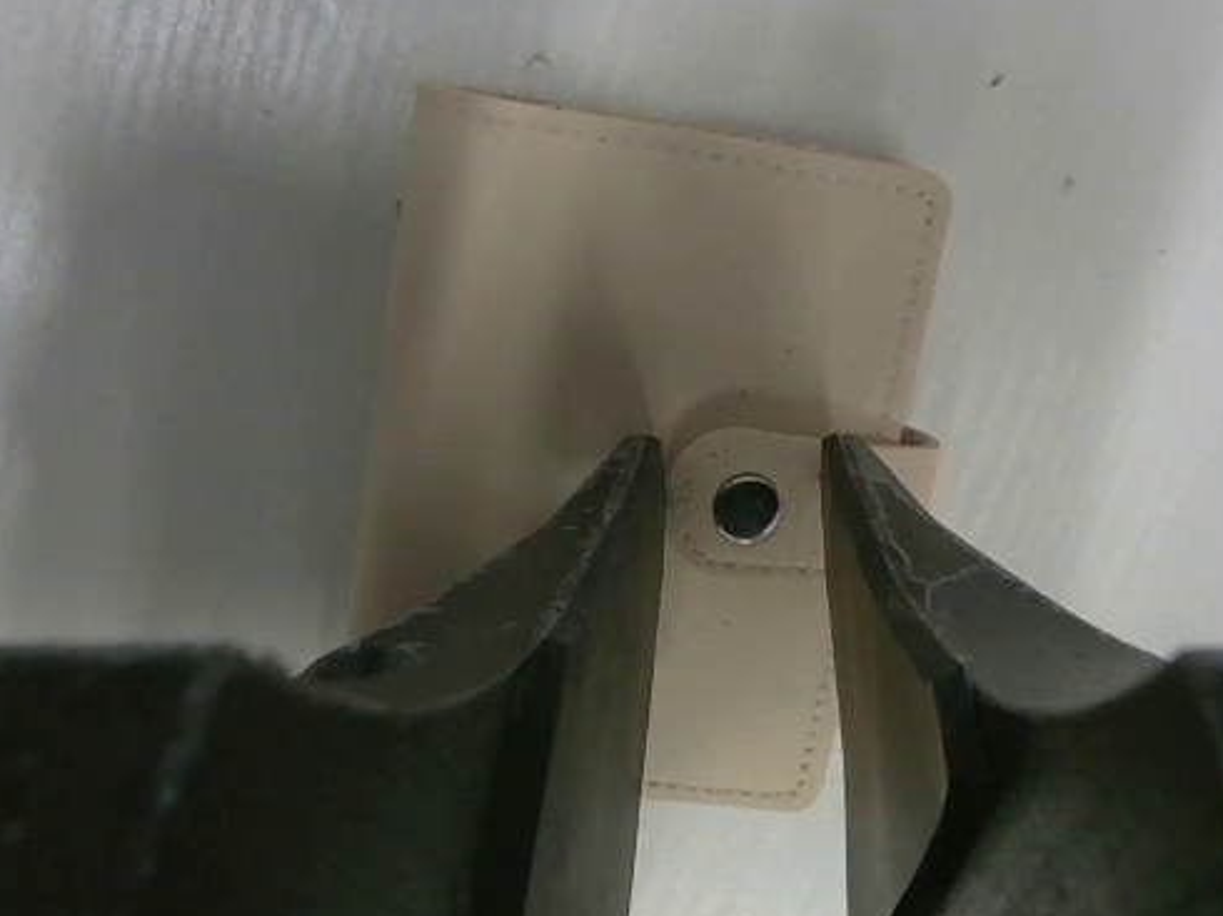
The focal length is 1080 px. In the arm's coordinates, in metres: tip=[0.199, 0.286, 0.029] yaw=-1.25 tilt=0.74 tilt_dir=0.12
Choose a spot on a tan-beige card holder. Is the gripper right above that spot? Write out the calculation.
Tan-beige card holder: pixel (665, 278)
Going straight down, the gripper lands at: (734, 445)
Offset right in the picture: about -0.010 m
Offset up in the picture: about 0.024 m
Picture right, in the arm's axes = (cos(yaw), sin(yaw)) = (cos(-1.25), sin(-1.25)) = (0.315, -0.949)
Picture up, in the arm's axes = (-sin(yaw), cos(yaw)) = (0.949, 0.315)
Move = offset right * picture right + offset up * picture up = -0.010 * (0.315, -0.949) + 0.024 * (0.949, 0.315) = (0.020, 0.017) m
Goal = tip + move = (0.199, 0.286) + (0.020, 0.017) = (0.219, 0.303) m
Distance to move = sqrt(0.020^2 + 0.017^2) = 0.026 m
Lined up (within 0.02 m)? 0.026 >= 0.02, so no
